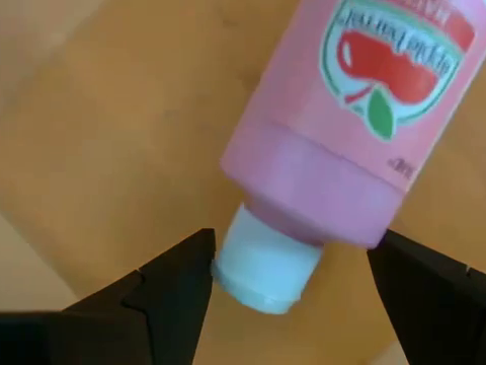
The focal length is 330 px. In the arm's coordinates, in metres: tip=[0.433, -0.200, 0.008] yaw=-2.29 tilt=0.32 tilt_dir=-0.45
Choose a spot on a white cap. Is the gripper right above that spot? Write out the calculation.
White cap: pixel (265, 263)
Spot straight below the gripper: (298, 238)
Gap right in the image ≈ -0.009 m
Gap up in the image ≈ -0.002 m
Image right, in the arm's axes = (cos(yaw), sin(yaw)) = (cos(-2.29), sin(-2.29)) = (-0.659, -0.752)
Image up, in the arm's axes = (-sin(yaw), cos(yaw)) = (0.752, -0.659)
Move = gap right · image right + gap up · image up = -0.009 · (-0.659, -0.752) + (-0.002) · (0.752, -0.659) = (0.004, 0.008) m
Target = tip + move = (0.433, -0.200) + (0.004, 0.008) = (0.437, -0.192) m
Distance to move = √(0.004² + 0.008²) = 0.009 m
Lined up (within 0.02 m)? 0.009 < 0.02, so yes
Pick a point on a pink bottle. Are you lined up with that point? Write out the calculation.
Pink bottle: pixel (376, 62)
Spot straight below the gripper: (298, 238)
Gap right in the image ≈ 0.016 m
Gap up in the image ≈ 0.047 m
Image right, in the arm's axes = (cos(yaw), sin(yaw)) = (cos(-2.29), sin(-2.29)) = (-0.659, -0.752)
Image up, in the arm's axes = (-sin(yaw), cos(yaw)) = (0.752, -0.659)
Move = gap right · image right + gap up · image up = 0.016 · (-0.659, -0.752) + 0.047 · (0.752, -0.659) = (0.025, -0.043) m
Target = tip + move = (0.433, -0.200) + (0.025, -0.043) = (0.458, -0.243) m
Distance to move = √(0.025² + (-0.043)²) = 0.050 m
Lined up (within 0.02 m)? 0.050 ≥ 0.02, so no
